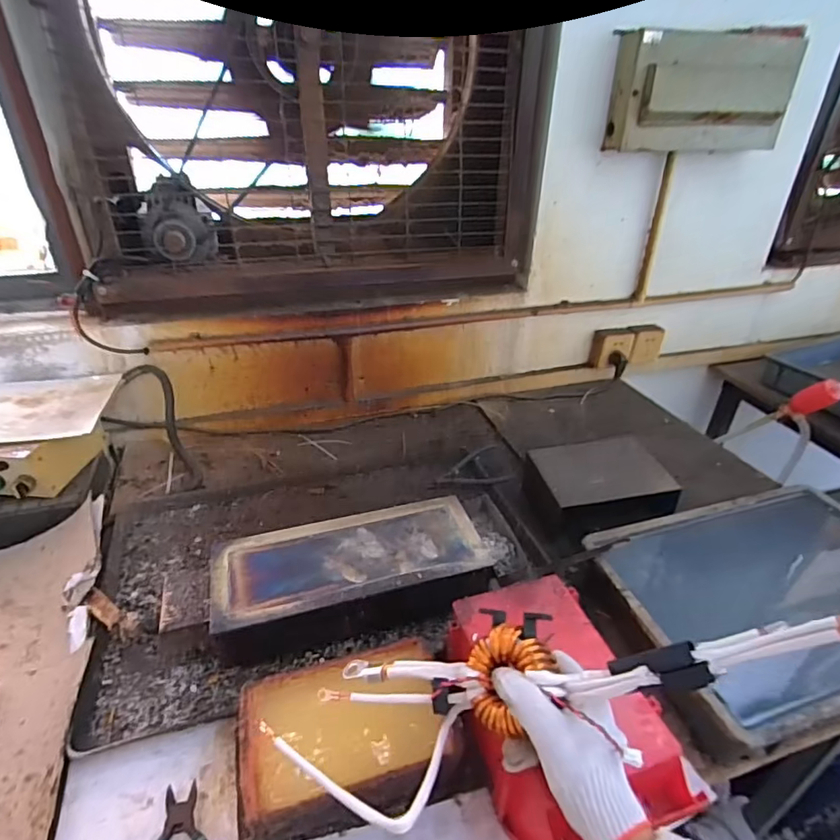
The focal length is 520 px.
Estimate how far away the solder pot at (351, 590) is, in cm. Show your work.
Edges: (208, 623), (490, 550)
True span ≈ 38.8 cm
Apparent span = √((490 - 208)² + (623 - 550)²) = 291 px
Distance = focal length · true span / apparent span = 520 · 38.8 / 291 = 69.3 cm
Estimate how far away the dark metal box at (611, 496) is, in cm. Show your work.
Edges: (530, 507), (661, 464)
True span ≈ 23.2 cm
Apparent span = √((661 - 530)² + (507 - 464)²) = 138 px
Distance = focal length · true span / apparent span = 520 · 23.2 / 138 = 87.4 cm
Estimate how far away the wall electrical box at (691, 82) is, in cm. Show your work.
Edges: (610, 90), (794, 89)
True span ≈ 34.6 cm
Apparent span = √((794 - 610)² + (90 - 89)²) = 184 px
Distance = focal length · true span / apparent span = 520 · 34.6 / 184 = 97.8 cm
